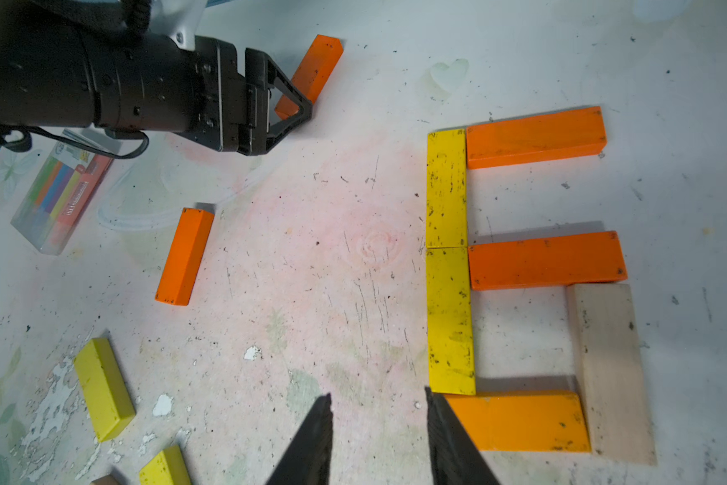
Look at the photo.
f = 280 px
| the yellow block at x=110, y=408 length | 9.2 centimetres. |
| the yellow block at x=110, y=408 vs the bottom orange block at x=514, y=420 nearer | The bottom orange block. |
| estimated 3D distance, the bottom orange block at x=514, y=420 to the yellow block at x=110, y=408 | 34.0 centimetres. |
